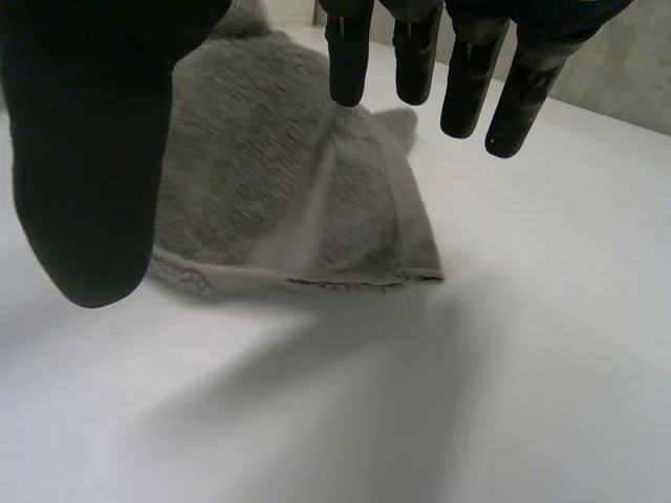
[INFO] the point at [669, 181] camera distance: 0.43 metres
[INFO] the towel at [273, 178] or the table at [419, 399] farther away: The towel
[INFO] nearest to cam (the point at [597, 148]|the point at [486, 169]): The point at [486, 169]
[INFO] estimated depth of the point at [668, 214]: 0.37 metres
